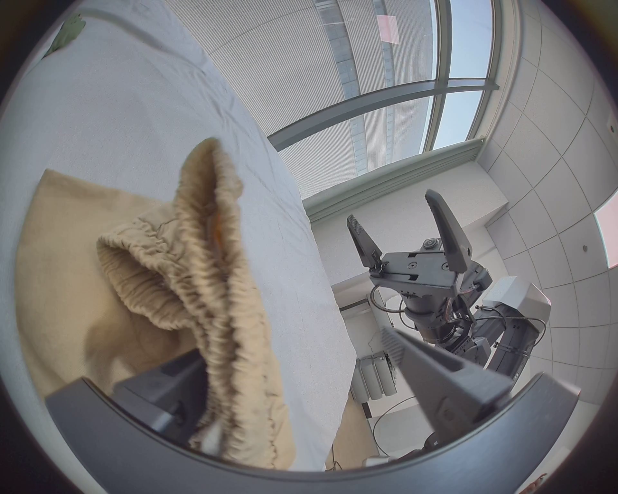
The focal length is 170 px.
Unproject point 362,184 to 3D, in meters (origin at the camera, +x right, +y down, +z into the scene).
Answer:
(0.553, -0.656, 1.636)

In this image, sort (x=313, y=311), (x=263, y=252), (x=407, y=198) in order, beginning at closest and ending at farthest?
(x=263, y=252) → (x=313, y=311) → (x=407, y=198)

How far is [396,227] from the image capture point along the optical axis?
177.0 cm

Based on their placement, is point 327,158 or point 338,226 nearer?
point 327,158

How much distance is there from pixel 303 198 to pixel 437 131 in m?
1.72

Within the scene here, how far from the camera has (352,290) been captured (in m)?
2.40

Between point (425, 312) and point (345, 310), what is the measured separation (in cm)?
232.9

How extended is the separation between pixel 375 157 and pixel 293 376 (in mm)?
1833

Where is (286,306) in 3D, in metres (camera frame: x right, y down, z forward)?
(-0.049, 0.130, 0.356)

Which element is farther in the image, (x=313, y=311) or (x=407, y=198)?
(x=407, y=198)

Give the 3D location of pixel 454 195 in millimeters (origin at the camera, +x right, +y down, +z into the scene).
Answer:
(1835, -662, 1642)

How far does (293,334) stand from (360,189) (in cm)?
169.2

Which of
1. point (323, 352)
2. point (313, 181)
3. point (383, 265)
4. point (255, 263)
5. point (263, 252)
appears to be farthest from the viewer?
point (313, 181)

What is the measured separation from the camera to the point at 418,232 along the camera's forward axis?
1683 mm

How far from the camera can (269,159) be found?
2.523ft

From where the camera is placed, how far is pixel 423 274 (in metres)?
0.15

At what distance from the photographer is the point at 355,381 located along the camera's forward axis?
1753mm

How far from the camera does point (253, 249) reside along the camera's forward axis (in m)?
0.33

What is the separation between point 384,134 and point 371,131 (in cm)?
15.7

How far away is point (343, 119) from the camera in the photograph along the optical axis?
1.03 metres

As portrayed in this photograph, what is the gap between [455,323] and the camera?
0.547 ft

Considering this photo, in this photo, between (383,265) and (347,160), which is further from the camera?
(347,160)

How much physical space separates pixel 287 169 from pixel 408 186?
1527mm
